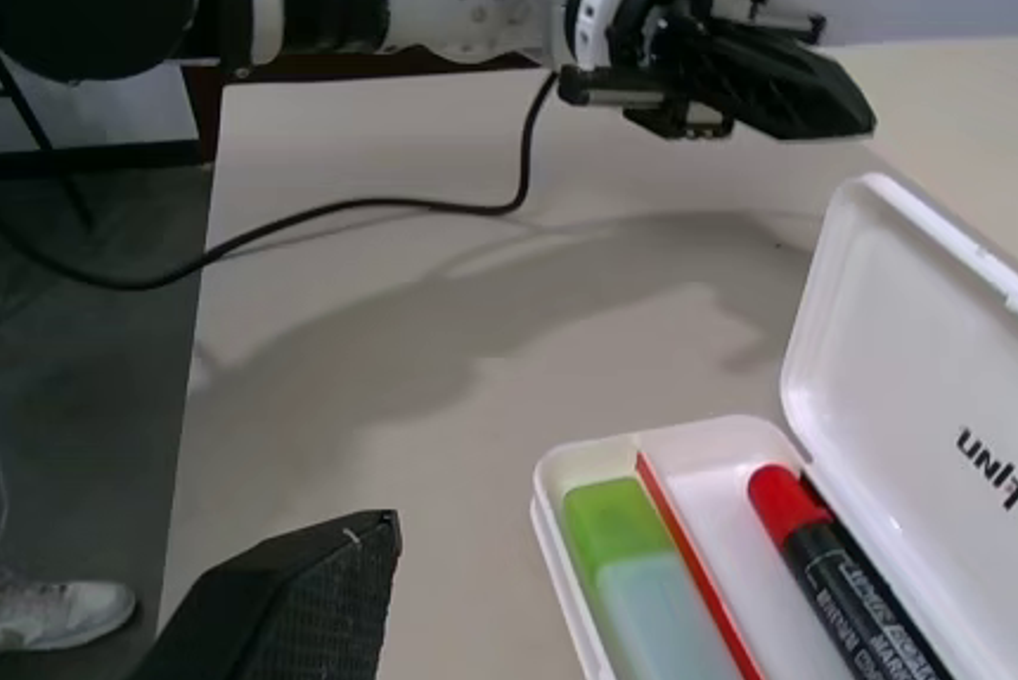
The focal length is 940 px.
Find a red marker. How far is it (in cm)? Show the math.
Pixel: (896, 666)
Edges: (846, 661), (911, 621)
Apparent size = sqrt((911 - 846)^2 + (661 - 621)^2) = 76 px
Real size ≈ 2.1 cm
Distance from the camera = focal length * real size / apparent size = 940 * 2.1 / 76 = 26.0 cm
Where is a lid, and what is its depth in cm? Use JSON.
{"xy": [948, 399], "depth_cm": 25.5}
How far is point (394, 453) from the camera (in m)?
0.338
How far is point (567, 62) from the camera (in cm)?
36.3
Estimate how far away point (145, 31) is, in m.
0.290
